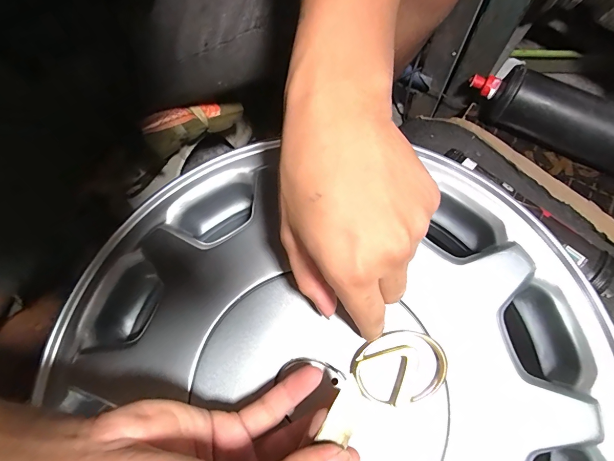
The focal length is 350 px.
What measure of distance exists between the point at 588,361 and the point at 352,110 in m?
0.248

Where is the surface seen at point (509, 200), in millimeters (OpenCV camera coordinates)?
(165, -25, 279)

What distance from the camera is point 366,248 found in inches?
6.63

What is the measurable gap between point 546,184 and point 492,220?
27.3 centimetres

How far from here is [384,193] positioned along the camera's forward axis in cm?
17.1

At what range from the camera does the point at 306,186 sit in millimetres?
178

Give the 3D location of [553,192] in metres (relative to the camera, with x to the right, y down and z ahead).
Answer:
(0.346, -0.053, 0.479)

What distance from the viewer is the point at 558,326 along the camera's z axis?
10.39 inches

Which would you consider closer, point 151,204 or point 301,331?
point 301,331

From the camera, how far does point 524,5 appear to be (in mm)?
406

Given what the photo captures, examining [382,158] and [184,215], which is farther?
[184,215]

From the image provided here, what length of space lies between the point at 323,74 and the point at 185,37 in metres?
0.255

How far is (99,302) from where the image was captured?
303mm

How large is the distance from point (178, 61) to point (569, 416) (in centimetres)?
45.8

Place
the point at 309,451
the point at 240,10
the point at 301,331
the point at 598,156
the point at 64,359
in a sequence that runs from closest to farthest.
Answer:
the point at 309,451
the point at 301,331
the point at 64,359
the point at 240,10
the point at 598,156

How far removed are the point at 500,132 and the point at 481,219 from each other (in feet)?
1.036

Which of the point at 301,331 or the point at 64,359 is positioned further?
the point at 64,359

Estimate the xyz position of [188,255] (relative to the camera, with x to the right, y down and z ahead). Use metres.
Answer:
(-0.096, 0.020, 0.291)

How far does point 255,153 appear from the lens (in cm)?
32.3

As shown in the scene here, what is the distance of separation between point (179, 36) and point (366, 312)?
1.091 feet

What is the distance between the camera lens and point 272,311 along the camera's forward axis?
261 millimetres

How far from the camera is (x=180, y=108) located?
489 millimetres

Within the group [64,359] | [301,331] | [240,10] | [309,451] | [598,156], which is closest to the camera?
[309,451]
